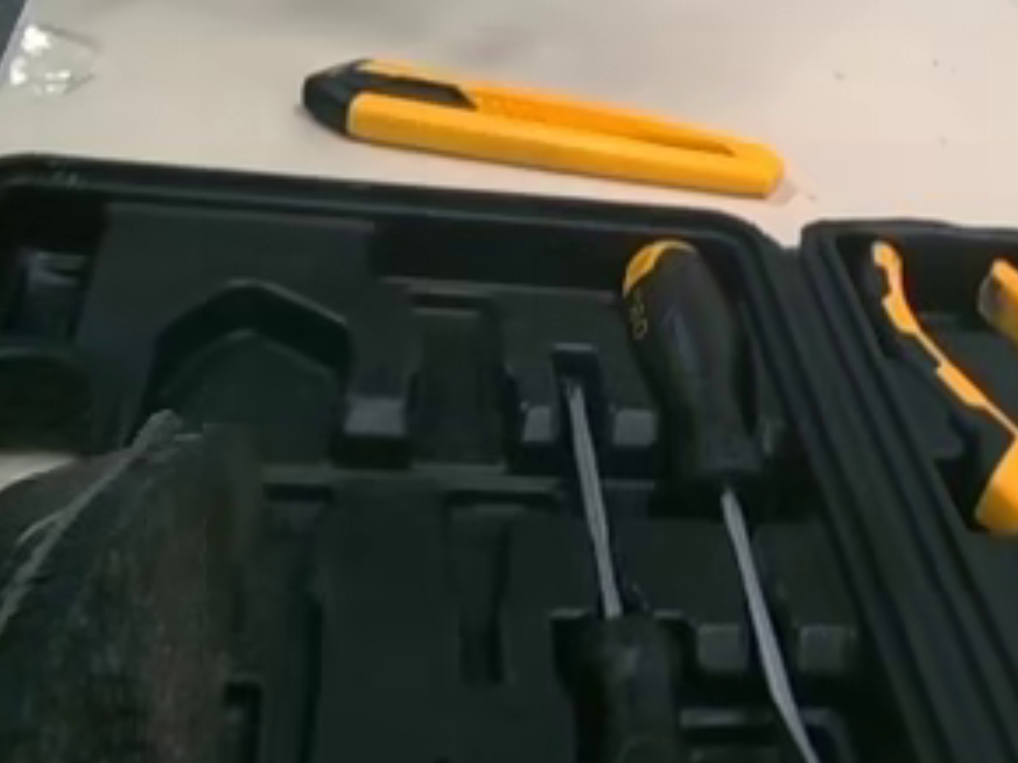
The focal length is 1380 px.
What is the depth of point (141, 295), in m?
0.288
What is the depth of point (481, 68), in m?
0.449
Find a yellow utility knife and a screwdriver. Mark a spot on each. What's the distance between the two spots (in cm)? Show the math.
Yellow utility knife: at (390, 103), depth: about 39.6 cm
Screwdriver: at (676, 309), depth: about 31.1 cm
Gap across the image: about 10.1 cm
Depth gap = 39.6 - 31.1 = 8.5 cm
Straight-line distance = sqrt(gap across the image^2 + depth gap^2) = sqrt(10.1^2 + 8.5^2) = 13.2 cm
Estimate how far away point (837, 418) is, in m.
0.289
